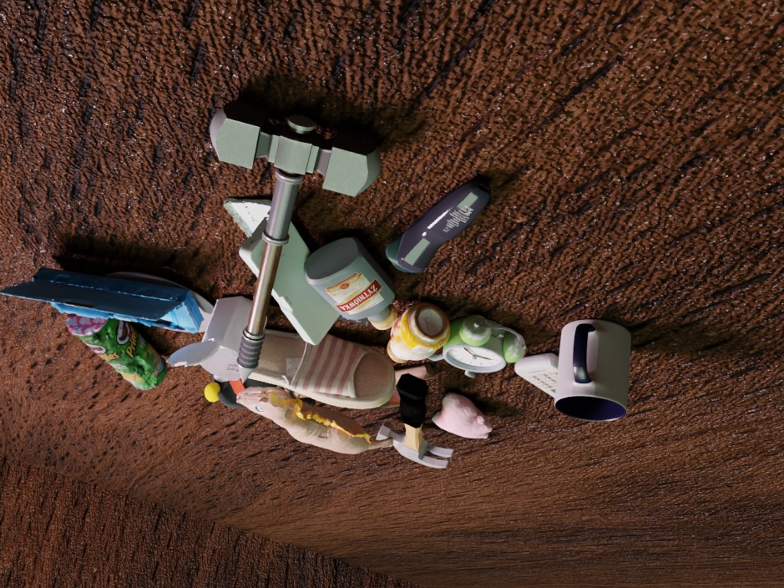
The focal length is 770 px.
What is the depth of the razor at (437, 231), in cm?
75.1
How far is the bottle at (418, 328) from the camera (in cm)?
96.8
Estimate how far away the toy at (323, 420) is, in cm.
118.2
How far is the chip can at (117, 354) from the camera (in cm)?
124.4
